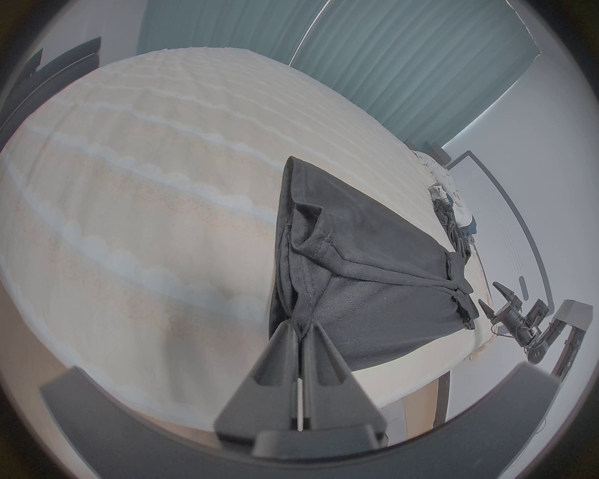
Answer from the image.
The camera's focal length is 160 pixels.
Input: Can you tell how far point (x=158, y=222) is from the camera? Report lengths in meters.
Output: 0.087 m
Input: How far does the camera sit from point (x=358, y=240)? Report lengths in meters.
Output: 0.167 m
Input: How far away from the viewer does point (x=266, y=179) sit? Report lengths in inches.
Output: 6.0 in
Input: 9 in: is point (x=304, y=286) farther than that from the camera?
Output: No
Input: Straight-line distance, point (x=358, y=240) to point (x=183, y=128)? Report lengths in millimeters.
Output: 230 mm
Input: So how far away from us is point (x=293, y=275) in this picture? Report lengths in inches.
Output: 4.2 in
